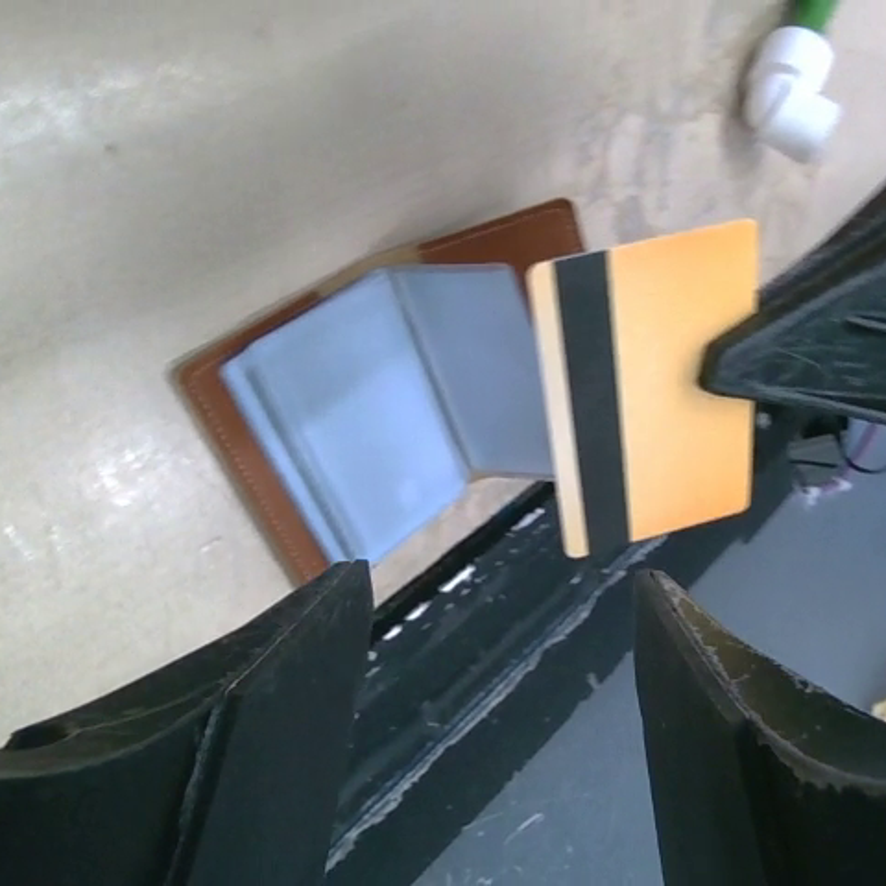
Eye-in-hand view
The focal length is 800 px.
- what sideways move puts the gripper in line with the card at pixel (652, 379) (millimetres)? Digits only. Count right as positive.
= 35
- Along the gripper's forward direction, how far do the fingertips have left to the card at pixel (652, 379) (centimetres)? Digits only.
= 5.9
